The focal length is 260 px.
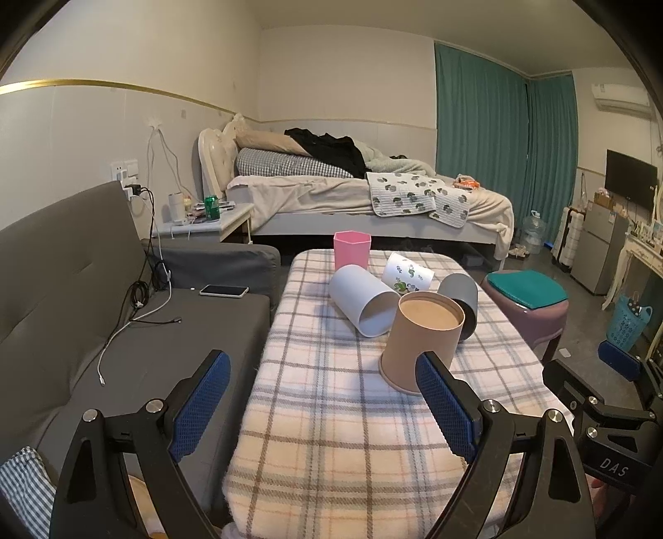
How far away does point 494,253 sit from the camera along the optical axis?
155.4cm

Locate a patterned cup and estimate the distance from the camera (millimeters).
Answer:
[406,277], 406 millimeters

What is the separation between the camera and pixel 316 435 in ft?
0.690

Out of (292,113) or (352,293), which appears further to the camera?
(292,113)

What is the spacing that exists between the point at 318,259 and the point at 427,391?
49.6cm

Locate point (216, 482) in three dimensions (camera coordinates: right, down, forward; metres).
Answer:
(-0.176, 0.331, 0.304)

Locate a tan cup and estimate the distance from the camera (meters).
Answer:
(420, 341), 0.225 meters

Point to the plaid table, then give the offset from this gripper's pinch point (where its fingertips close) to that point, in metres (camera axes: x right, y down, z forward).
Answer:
[331, 414], offset (0.010, 0.096, 0.103)

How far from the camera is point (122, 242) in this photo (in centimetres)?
66.2

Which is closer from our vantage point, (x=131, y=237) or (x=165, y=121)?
(x=131, y=237)

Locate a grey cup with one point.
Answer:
[459, 297]

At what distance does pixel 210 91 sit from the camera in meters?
1.294

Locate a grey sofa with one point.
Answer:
(82, 311)

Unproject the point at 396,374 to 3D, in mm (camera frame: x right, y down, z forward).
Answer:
(81, 97, 257)

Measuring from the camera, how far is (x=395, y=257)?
42.2 centimetres

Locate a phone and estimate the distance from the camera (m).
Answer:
(224, 291), 0.821 m

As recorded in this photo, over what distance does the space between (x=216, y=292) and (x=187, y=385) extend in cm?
80.0

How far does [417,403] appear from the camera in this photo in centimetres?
24.0

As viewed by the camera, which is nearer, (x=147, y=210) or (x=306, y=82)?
(x=147, y=210)

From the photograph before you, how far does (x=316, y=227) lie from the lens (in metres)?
1.524

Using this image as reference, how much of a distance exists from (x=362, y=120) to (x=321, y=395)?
9.856 ft

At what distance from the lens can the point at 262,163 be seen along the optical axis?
155.8cm

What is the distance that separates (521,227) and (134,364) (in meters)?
3.357
